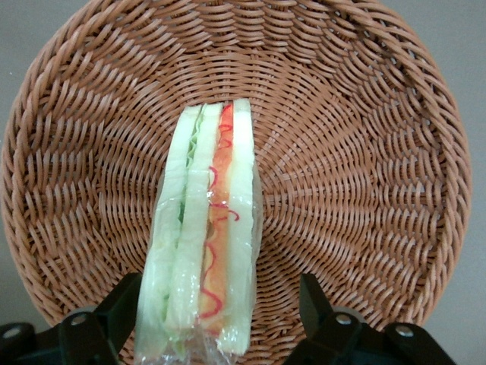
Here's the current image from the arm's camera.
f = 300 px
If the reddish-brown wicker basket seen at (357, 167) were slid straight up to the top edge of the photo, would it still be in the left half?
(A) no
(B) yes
A
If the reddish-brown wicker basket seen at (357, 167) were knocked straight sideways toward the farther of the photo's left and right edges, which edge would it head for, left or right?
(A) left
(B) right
A
